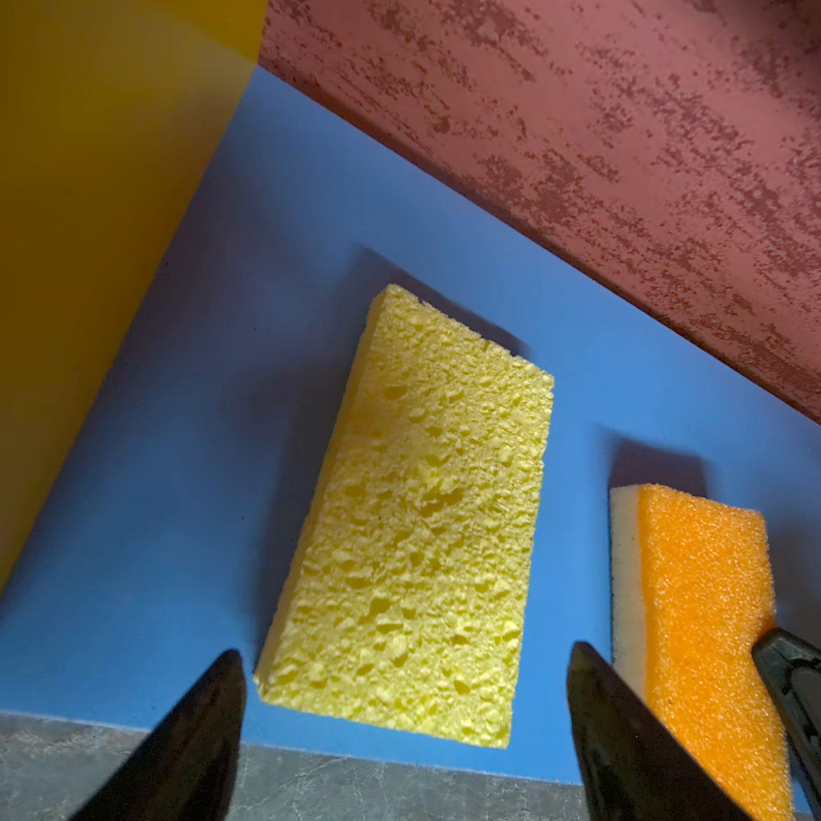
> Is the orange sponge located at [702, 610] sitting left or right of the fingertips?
right
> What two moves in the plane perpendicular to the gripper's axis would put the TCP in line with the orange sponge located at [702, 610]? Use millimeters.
right: 115 millimeters, then down: 60 millimeters
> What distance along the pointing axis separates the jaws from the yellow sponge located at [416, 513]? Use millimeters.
51 millimeters
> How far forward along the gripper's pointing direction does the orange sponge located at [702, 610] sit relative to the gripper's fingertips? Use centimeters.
6.5 centimeters
